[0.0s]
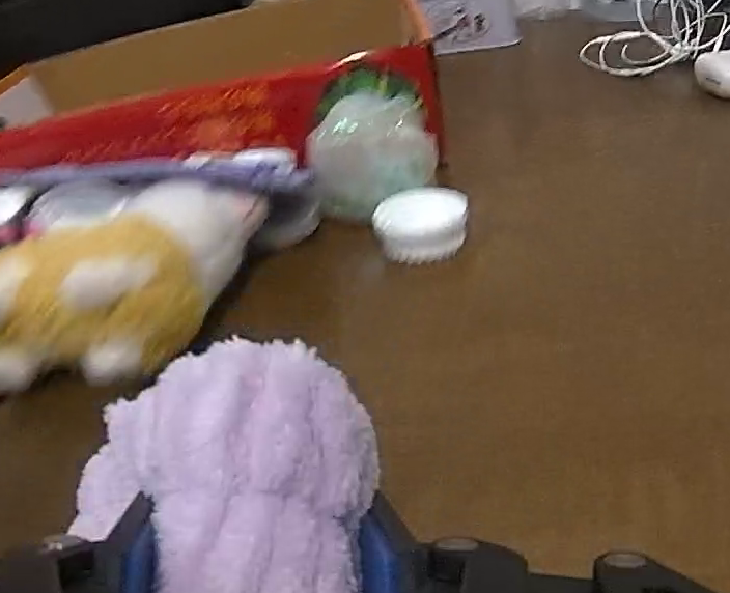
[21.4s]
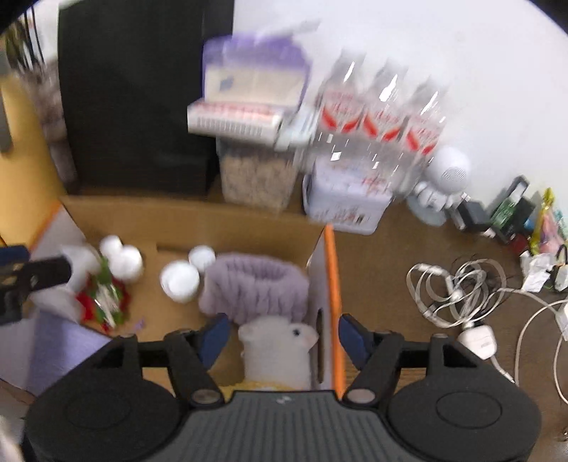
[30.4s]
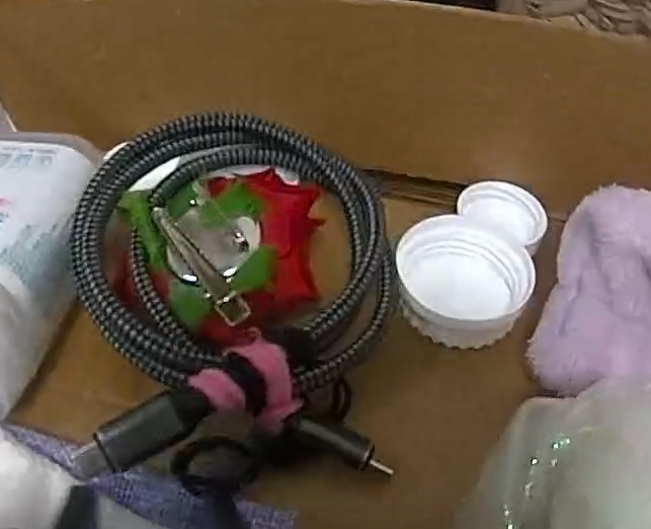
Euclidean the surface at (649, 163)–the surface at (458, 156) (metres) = 0.06
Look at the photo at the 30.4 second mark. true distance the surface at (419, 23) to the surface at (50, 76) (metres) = 0.13
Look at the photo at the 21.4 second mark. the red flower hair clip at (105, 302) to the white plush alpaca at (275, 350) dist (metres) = 0.17
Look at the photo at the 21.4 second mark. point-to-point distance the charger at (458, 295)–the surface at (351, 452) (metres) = 0.34
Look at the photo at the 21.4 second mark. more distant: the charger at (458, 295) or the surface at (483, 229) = surface at (483, 229)
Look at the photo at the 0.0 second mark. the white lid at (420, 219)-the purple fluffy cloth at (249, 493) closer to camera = purple fluffy cloth
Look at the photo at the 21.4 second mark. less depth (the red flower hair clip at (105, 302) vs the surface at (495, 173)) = red flower hair clip at (105, 302)
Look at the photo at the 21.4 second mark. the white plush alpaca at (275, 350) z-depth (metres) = 0.19
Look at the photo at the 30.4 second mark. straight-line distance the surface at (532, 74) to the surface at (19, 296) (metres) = 0.16
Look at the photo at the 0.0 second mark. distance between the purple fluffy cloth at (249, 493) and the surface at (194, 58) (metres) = 0.49
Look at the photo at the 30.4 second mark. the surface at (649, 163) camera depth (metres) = 0.23
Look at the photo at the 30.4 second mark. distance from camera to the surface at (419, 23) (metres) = 0.22
